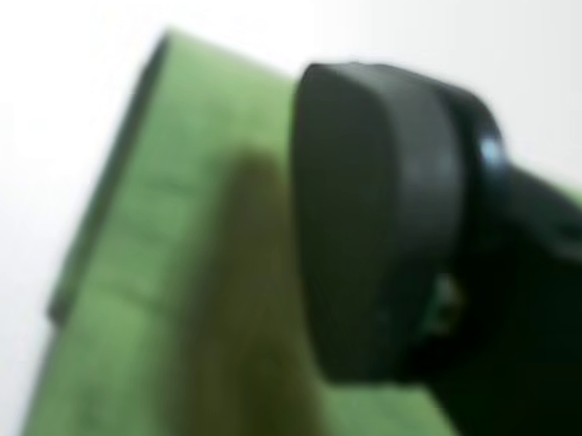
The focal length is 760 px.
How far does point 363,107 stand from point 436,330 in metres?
0.026

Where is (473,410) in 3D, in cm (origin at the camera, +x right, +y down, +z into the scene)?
(1.9, 2.1, 9.1)

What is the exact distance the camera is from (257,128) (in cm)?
15.5

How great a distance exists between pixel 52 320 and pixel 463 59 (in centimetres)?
10.4

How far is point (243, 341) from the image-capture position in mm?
145

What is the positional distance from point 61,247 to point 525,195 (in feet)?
0.271

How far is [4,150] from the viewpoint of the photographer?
13.7 centimetres

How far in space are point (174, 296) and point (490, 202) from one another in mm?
72

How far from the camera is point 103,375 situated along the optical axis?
134 mm

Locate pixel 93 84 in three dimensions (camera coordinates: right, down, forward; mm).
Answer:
(-39, -26, 146)

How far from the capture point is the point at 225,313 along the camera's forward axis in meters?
0.145

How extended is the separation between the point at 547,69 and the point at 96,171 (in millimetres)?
103

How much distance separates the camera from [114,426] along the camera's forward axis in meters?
0.133

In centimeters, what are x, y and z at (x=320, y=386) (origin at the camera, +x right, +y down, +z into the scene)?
(0.4, 3.1, 14.8)

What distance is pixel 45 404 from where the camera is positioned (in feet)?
0.426

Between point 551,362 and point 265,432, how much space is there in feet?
0.239

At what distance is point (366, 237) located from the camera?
90 millimetres

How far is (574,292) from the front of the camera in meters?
0.077
